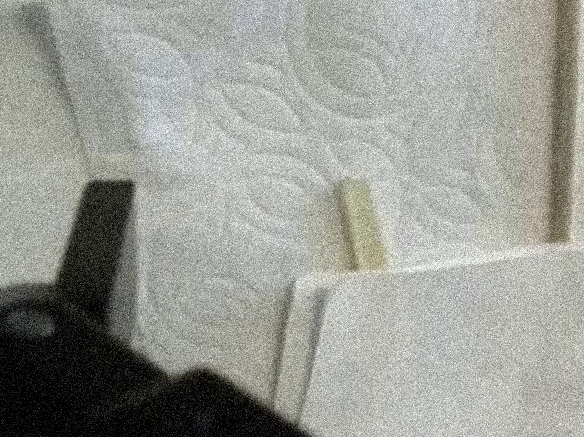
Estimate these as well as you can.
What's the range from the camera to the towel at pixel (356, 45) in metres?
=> It's 0.268m away.
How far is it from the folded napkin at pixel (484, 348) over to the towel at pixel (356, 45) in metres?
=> Around 0.111m, point to point.
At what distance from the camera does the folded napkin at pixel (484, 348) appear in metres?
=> Looks like 0.330m.
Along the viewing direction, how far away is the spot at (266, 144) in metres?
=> Somewhere near 0.269m.
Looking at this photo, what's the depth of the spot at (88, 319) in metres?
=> Somewhere near 0.119m.
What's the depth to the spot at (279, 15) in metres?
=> It's 0.255m away.
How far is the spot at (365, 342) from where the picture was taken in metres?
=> 0.306m, roughly.
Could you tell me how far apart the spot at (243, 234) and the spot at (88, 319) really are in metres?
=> Straight line: 0.158m.
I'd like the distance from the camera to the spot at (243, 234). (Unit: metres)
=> 0.276m, roughly.
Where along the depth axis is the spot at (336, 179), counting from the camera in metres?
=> The camera is 0.283m from the spot at (336, 179).
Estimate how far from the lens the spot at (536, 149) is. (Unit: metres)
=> Looks like 0.312m.
